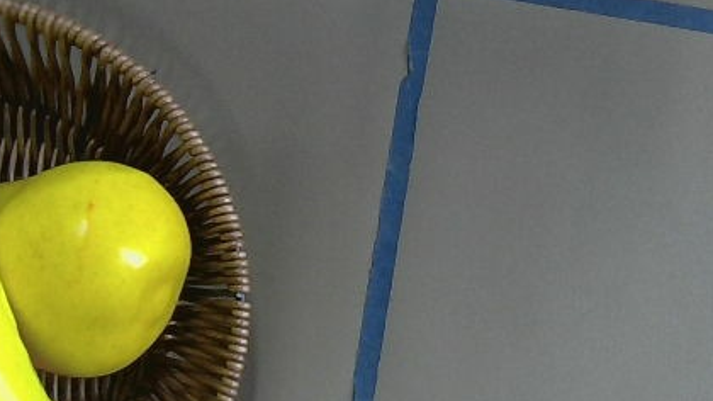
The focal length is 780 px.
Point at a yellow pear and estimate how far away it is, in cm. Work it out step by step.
Pixel: (92, 245)
Opposite edges: (68, 163), (125, 364)
Size in the image = √((125 − 68)² + (364 − 163)²) = 209 px
True size ≈ 7.3 cm
Depth = focal length × true size ÷ size in the image = 780 × 7.3 ÷ 209 = 27.2 cm
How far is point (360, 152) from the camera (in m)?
0.337
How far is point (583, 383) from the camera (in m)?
0.343
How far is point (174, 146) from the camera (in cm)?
30.0
